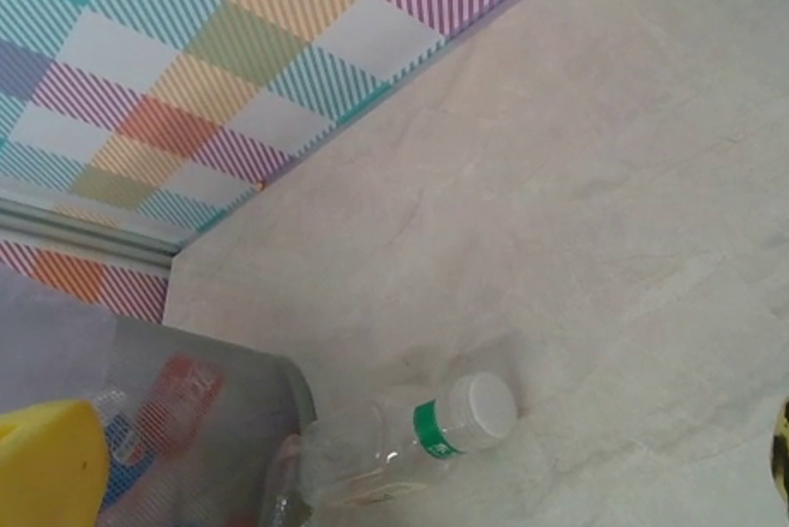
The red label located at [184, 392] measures 44 millimetres across.
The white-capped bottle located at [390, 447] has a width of 65 millimetres.
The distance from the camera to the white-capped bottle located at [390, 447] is 421 millimetres.
